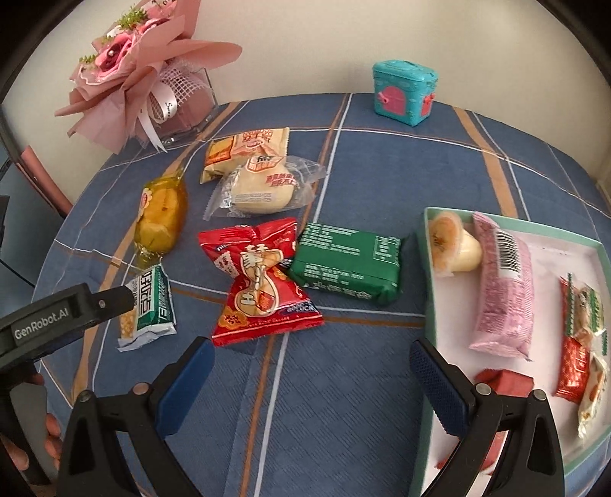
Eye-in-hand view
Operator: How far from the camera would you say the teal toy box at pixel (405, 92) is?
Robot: 21.9 cm
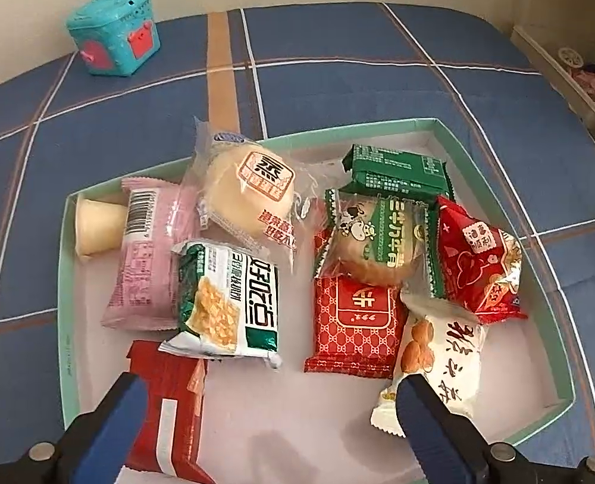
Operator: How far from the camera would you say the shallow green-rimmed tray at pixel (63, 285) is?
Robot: 19.3 cm
